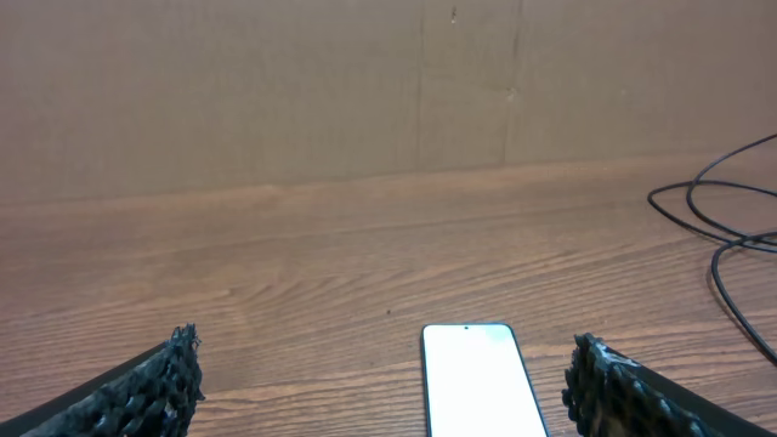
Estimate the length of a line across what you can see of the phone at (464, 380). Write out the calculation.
Physical span ≈ 7.5 cm
Endpoints: (425, 382), (528, 379)
Span in pixels = √((528 - 425)² + (382 - 379)²) = 103 px
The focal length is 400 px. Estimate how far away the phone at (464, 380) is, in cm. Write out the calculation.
Depth = focal length · physical span / span in pixels = 400 · 7.5 / 103 = 29.1 cm
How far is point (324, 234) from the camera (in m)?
0.480
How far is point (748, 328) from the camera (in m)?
0.328
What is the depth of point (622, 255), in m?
0.430
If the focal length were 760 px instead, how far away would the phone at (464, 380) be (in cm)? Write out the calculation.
Depth = focal length · physical span / span in pixels = 760 · 7.5 / 103 = 55.3 cm
